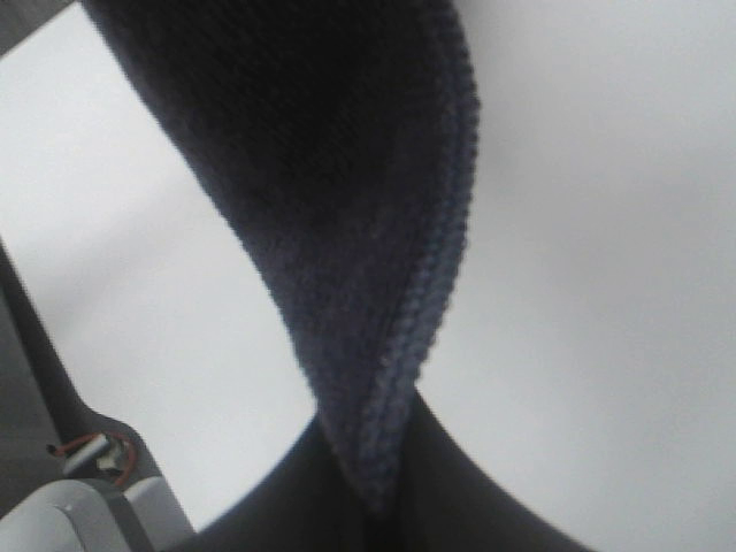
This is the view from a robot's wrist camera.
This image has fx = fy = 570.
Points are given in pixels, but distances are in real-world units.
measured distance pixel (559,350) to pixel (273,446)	19 cm
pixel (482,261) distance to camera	39 cm
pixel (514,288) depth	38 cm
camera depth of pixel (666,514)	31 cm
